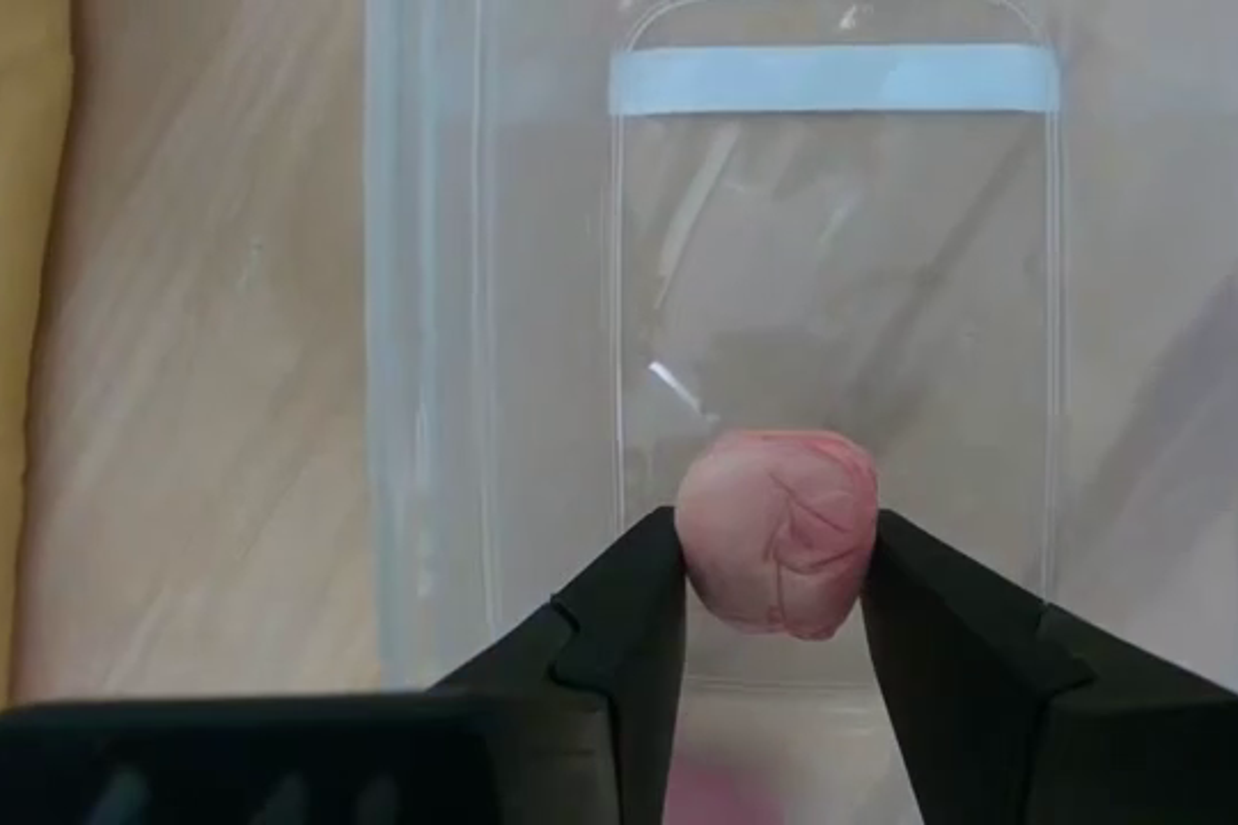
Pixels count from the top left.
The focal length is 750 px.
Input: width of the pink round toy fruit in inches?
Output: Best guess: 1 inch.
